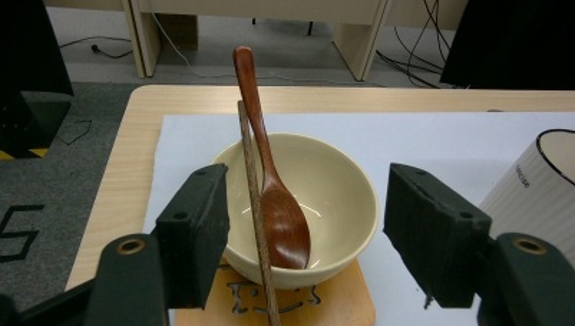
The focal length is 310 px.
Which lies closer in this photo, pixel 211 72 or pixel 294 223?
pixel 294 223

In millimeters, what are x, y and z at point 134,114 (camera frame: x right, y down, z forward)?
(-194, -62, 387)

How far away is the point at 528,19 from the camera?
4.143ft

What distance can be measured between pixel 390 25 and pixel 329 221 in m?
1.669

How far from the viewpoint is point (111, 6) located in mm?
1362

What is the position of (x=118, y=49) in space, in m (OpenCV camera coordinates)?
(-0.990, -0.663, 1.781)

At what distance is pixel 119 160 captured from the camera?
32.9cm

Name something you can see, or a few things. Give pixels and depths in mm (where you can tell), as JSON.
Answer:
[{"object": "wooden chopstick", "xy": [253, 200]}, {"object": "brown wooden spoon", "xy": [280, 223], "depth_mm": 226}, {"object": "cream bowl", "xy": [337, 185], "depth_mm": 252}]

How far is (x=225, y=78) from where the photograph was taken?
170.2cm

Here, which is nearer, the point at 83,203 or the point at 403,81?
the point at 83,203

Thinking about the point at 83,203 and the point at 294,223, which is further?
the point at 83,203

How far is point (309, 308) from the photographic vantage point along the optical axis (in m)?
0.221

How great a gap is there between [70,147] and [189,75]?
71.2 cm

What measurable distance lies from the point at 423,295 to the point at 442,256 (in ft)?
0.663

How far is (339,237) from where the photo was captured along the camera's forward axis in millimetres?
239

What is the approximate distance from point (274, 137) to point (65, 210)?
3.424 ft

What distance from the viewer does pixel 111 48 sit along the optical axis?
1.781 metres

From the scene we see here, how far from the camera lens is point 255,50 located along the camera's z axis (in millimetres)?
1985
